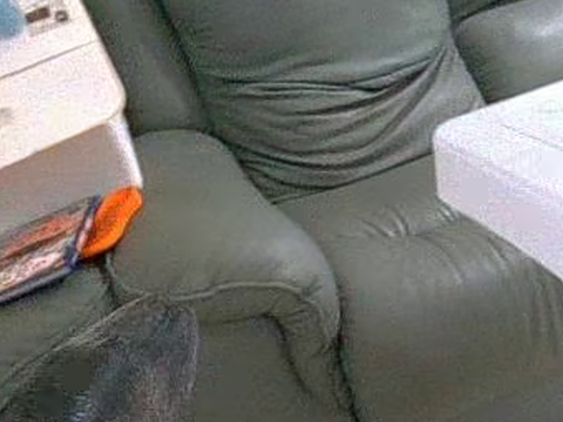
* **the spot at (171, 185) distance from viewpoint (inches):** 35.8
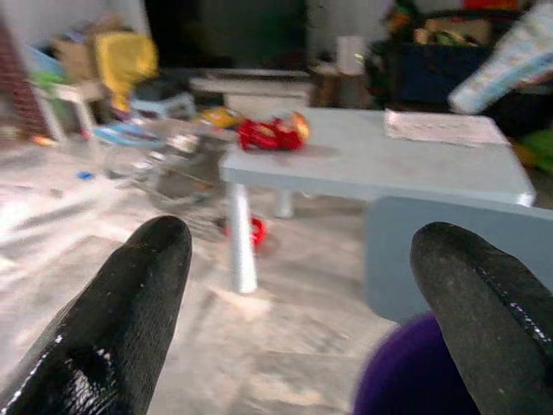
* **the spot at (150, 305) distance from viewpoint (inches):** 2.7
